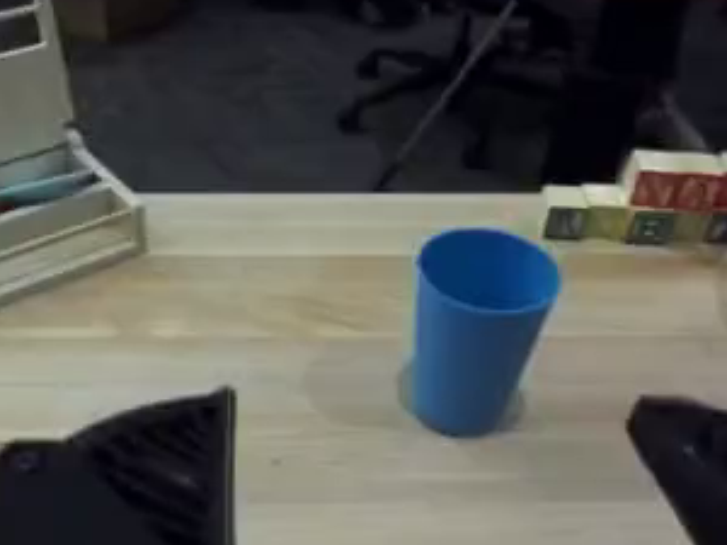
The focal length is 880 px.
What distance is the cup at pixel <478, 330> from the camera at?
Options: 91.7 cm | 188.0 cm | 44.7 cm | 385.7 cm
44.7 cm
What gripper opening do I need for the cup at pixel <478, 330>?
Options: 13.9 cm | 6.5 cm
6.5 cm
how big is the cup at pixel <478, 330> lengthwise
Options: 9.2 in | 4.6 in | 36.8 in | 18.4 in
4.6 in
